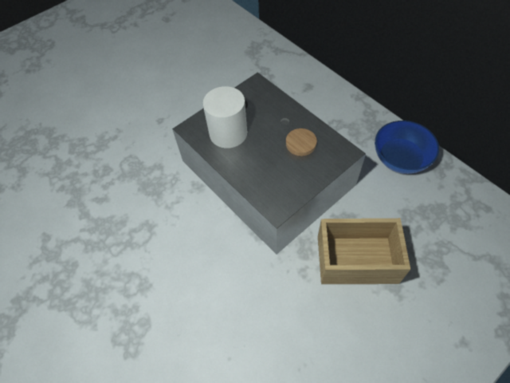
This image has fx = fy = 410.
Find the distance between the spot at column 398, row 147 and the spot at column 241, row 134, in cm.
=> 25.5
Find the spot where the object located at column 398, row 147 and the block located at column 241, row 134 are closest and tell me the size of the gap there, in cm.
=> 4.5
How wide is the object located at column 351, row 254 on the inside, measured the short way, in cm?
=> 5.6
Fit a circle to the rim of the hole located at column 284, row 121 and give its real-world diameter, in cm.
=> 1.2
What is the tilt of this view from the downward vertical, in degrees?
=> 31
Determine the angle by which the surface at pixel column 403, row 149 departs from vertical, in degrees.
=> 90
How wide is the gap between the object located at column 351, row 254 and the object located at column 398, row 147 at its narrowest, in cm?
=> 9.3
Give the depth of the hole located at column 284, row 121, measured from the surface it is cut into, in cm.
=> 0.4
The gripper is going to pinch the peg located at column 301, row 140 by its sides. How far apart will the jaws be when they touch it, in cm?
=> 4.0
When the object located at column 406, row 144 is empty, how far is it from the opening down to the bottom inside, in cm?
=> 2.6
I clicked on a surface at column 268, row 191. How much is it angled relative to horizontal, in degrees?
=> 0
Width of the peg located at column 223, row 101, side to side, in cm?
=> 5.2
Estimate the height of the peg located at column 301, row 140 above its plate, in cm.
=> 0.7
